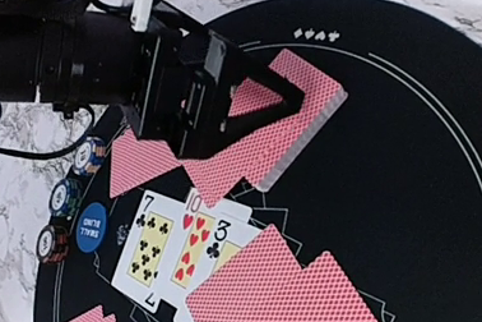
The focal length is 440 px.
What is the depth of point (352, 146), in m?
0.272
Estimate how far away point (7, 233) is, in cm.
52.3
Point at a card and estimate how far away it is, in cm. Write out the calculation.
Position in the image: (154, 233)
Edges: (132, 300), (170, 198)
Size in the image = sqrt((170 - 132)**2 + (300 - 198)**2) = 109 px
True size ~ 8.9 cm
Distance from the camera = focal length * true size / size in the image = 440 * 8.9 / 109 = 35.9 cm
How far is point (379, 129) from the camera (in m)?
0.265
